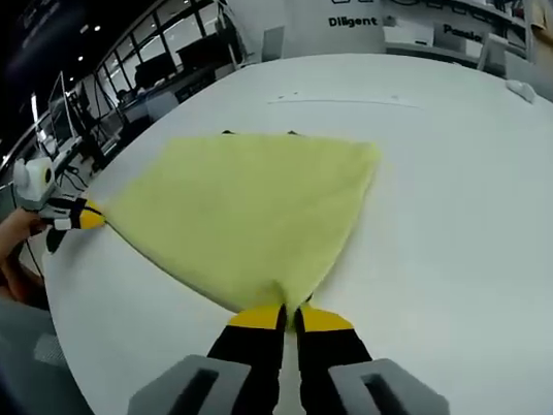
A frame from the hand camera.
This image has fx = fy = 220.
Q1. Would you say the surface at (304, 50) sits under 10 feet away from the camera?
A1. Yes

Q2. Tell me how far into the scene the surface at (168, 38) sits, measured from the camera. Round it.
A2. 9 feet

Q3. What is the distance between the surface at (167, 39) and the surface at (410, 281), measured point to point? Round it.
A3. 15 feet

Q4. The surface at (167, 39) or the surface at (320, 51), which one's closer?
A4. The surface at (320, 51)

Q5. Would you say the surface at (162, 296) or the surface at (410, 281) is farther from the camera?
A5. The surface at (162, 296)

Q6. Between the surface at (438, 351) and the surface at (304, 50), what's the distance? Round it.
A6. 8 feet

